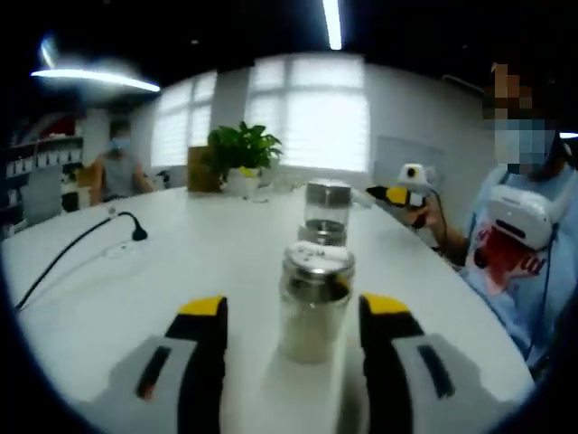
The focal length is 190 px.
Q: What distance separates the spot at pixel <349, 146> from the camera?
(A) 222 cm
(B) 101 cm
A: A
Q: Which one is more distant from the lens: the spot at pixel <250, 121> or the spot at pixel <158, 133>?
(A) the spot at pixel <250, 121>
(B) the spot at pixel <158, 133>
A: B
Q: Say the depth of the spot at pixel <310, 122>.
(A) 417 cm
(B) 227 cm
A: B
